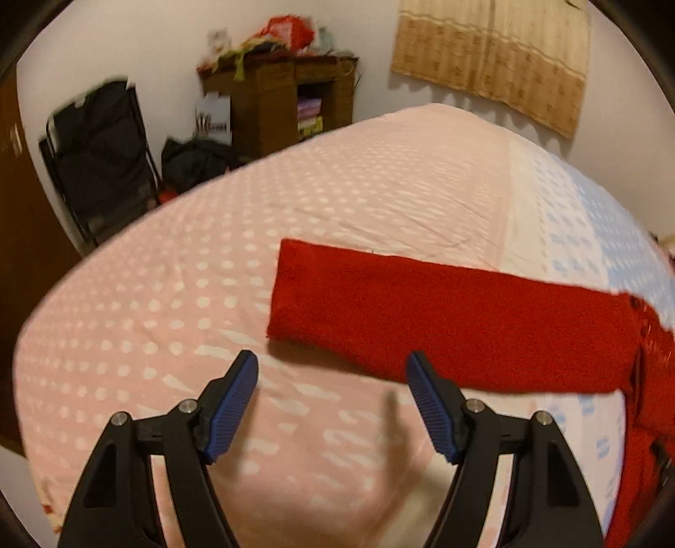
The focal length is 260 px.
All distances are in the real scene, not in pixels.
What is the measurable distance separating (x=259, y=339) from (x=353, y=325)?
0.056 m

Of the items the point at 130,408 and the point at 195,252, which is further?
the point at 195,252

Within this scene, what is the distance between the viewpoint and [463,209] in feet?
0.881

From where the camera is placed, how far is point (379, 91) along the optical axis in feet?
5.591

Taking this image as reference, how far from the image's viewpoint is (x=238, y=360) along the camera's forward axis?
0.104 m

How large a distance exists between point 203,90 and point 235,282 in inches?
72.05

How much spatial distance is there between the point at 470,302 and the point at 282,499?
0.178m

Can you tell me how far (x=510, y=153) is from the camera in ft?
1.622

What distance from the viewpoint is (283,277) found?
160mm

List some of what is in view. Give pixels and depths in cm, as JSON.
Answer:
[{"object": "pink bedsheet", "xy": [177, 295], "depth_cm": 16.4}, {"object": "outstretched sleeve", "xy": [422, 312], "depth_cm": 16.5}]

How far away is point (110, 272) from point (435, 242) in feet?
1.000

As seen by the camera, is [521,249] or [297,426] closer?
[297,426]

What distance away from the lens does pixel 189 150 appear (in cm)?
120.6

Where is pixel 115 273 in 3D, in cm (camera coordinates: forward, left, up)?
(17.4, 19.4, 1.4)

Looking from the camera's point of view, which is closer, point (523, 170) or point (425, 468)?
point (425, 468)

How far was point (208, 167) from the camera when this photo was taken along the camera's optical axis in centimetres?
126.5

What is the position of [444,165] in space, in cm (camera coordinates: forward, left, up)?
(34.9, -18.1, 19.7)

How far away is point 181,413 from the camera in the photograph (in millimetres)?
68
